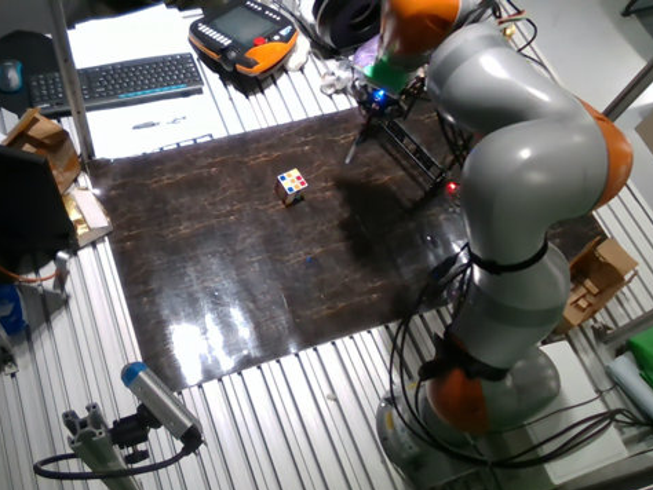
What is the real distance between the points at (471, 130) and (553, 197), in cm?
19.4
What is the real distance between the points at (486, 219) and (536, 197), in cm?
6.4
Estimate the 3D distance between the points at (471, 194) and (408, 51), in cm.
38.8
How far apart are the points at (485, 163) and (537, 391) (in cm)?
41.0
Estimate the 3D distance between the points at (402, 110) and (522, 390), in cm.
62.7
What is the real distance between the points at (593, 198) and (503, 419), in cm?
36.9
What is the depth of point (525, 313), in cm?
86.7
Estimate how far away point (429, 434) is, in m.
1.148
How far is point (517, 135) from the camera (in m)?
0.782
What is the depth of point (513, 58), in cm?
87.1
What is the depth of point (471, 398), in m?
0.941
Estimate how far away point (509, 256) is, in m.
0.818
